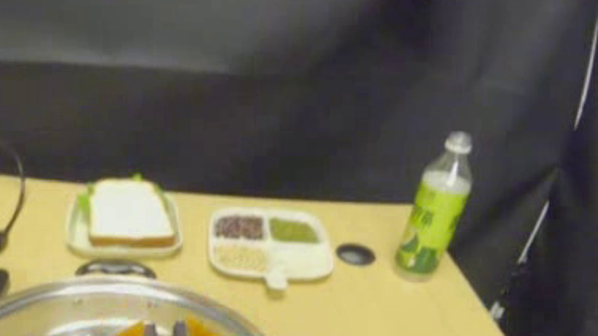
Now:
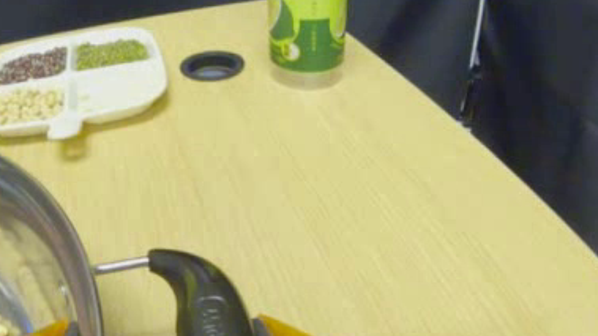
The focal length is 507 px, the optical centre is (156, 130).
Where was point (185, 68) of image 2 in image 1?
[338, 251]
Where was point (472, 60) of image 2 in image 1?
[521, 258]
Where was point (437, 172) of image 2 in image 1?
out of view
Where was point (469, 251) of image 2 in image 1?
out of view
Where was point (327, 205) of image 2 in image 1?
out of view
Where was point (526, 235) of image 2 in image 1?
out of view
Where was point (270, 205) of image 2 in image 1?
out of view
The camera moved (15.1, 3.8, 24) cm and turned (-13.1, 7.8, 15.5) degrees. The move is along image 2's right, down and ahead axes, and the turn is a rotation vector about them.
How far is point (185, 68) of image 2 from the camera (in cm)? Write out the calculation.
In image 1: (338, 251)
Lens distortion: too large to triangulate
Depth by eye ≈ 43.9 cm
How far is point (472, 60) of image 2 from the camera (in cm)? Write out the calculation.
In image 1: (521, 258)
Lens distortion: too large to triangulate
Depth by eye ≈ 76.1 cm
